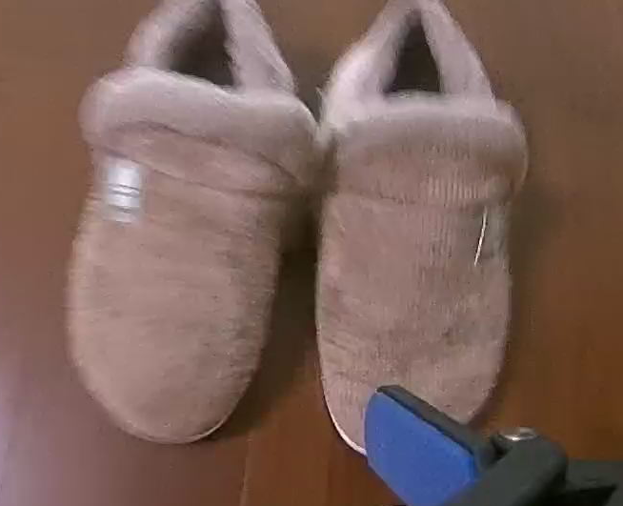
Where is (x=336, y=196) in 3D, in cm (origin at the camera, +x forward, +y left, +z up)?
(37.6, -1.4, 2.9)

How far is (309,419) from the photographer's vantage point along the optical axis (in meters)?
0.420

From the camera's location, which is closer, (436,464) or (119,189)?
(436,464)

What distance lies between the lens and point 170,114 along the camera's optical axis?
33.4 cm

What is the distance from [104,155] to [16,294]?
13.0 cm

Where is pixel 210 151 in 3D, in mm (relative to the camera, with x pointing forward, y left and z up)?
(340, 49, 49)

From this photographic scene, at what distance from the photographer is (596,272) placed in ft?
1.555

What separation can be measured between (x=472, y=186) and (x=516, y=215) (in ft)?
0.426

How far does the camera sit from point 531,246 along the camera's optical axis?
1.553 ft

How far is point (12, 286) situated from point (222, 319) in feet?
0.502

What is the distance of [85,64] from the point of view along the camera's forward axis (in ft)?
1.579

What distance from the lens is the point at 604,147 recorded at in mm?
508

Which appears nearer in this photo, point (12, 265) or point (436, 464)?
point (436, 464)

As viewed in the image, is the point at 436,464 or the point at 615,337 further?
the point at 615,337

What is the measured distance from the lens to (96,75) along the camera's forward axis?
479mm

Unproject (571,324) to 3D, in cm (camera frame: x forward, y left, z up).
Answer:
(45.9, -17.9, -4.8)

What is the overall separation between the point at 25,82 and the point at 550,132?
38.8cm

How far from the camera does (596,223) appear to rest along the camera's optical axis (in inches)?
19.14

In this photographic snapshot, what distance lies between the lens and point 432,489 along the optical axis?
0.115m

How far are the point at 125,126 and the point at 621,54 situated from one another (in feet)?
1.386

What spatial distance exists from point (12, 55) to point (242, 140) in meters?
0.250
